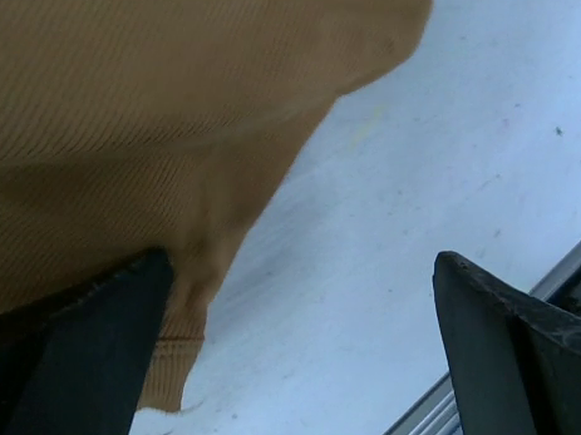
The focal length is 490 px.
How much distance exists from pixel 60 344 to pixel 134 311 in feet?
0.118

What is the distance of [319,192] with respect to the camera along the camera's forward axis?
183mm

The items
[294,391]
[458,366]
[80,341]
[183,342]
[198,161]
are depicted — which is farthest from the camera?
[294,391]

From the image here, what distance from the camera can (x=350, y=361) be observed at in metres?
0.252

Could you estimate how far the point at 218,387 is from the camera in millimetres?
198

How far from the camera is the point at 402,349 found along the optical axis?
28.2cm

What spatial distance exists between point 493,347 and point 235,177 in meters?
0.091

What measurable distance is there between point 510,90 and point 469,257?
100 mm

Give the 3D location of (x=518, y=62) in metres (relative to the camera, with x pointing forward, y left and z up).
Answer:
(0.225, -0.108, 0.073)

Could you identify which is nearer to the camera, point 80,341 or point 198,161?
point 80,341

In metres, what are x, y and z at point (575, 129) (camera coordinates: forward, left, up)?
(0.297, -0.178, 0.055)

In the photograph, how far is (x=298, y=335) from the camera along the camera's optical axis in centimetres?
21.5

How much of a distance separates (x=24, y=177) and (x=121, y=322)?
0.136ft

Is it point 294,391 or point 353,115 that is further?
point 294,391

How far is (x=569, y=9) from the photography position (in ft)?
0.761

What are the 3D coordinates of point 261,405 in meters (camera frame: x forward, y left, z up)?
(0.221, 0.013, -0.084)

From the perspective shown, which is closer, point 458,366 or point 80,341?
point 80,341

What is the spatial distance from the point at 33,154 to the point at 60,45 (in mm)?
25

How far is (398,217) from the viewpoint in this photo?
221 mm

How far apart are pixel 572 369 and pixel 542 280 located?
13.82 inches

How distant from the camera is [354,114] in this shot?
17.6cm

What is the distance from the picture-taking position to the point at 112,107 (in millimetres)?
123

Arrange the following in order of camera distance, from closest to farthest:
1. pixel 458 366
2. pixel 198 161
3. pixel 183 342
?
pixel 458 366 → pixel 198 161 → pixel 183 342
